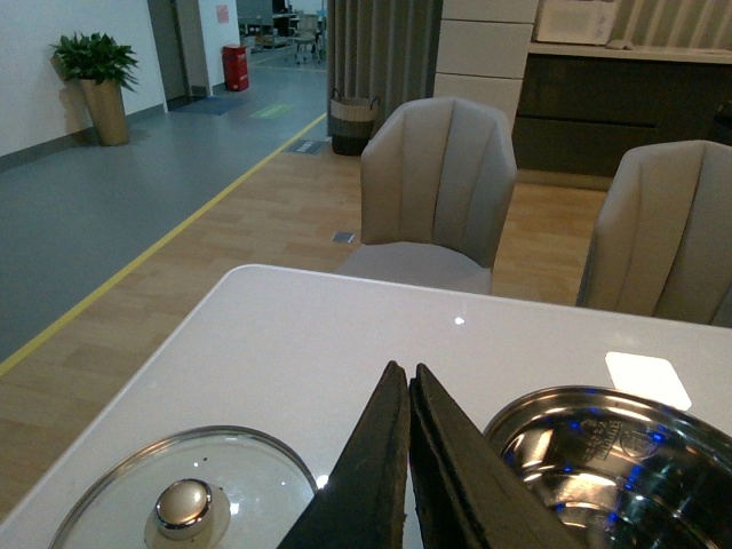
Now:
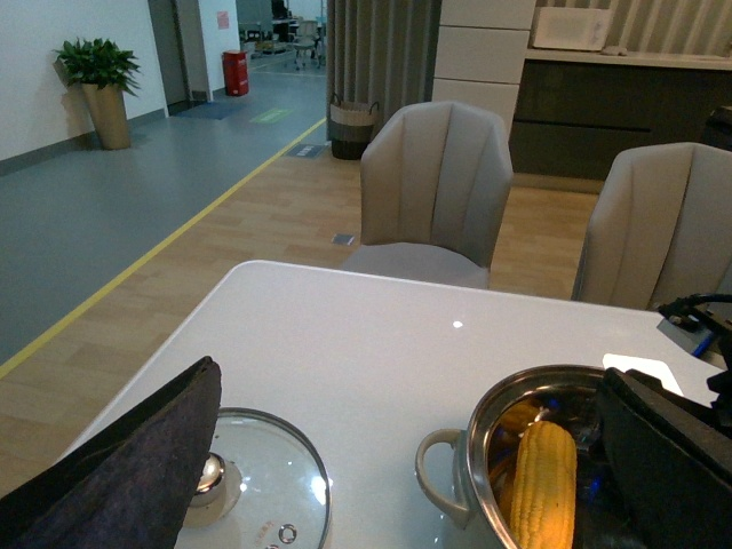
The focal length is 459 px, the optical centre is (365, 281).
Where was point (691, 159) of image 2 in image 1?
[701, 158]
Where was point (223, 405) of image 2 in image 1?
[213, 423]
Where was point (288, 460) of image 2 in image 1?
[281, 483]
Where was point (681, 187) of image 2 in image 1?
[691, 186]
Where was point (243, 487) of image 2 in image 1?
[231, 517]
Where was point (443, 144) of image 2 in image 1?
[445, 141]
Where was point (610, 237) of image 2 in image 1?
[617, 238]
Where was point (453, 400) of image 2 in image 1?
hidden
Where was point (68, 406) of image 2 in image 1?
[63, 409]
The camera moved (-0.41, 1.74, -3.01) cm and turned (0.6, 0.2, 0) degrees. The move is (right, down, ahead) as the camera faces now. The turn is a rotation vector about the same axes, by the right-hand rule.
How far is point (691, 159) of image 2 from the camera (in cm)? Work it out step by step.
Match in image 1: (701, 158)
Lens distortion: small
Without the rotation = (701, 158) rotated by (-0.6, -0.2, 0) degrees = (698, 163)
Disparity in x = 698 - 691 = 7 px, too small to triangulate
Estimated depth ≈ 108.3 cm
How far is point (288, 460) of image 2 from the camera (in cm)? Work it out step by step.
Match in image 1: (281, 483)
Lens distortion: small
Without the rotation = (281, 483) rotated by (-0.6, -0.2, 0) degrees = (279, 489)
Disparity in y = 489 - 460 = 29 px
Pixels from centre = 489 - 281 = 208 px
Depth = (focal length · move down - pixels from centre · move ahead) / disparity = (459 · 1.74 - 208 · (-3.01)) / 29 = (798.66 - (-626.08)) / 29 = 1424.74 / 29 = 49.1 cm
